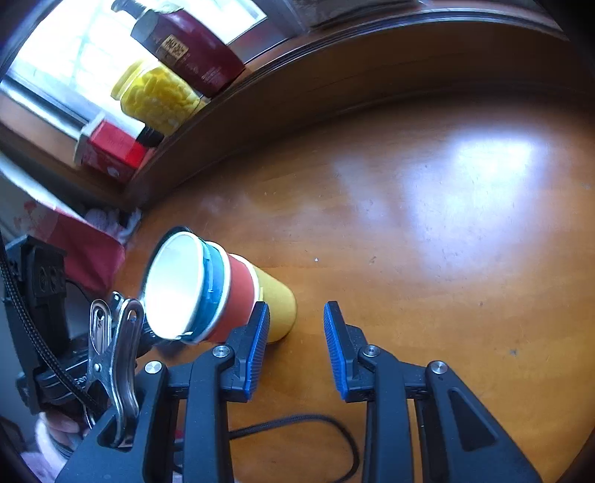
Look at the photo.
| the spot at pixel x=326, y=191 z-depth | 20.9 cm |
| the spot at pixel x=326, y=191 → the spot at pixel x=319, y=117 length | 11.4 cm |
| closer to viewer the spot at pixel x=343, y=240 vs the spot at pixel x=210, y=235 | The spot at pixel x=343, y=240 |
